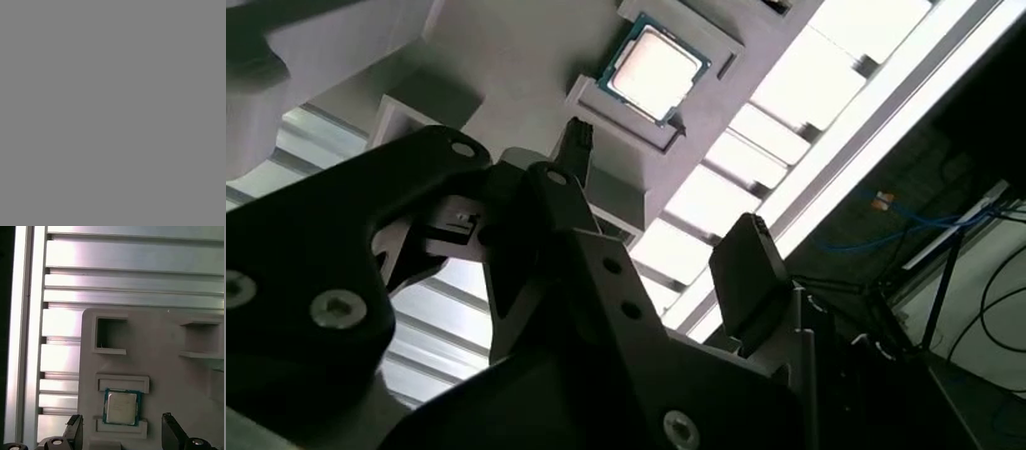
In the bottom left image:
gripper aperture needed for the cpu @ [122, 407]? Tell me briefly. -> For the cpu @ [122, 407], the width is 3.9cm.
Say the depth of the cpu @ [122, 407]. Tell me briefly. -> Relative to the camera, the cpu @ [122, 407] sits at a depth of 23.9cm.
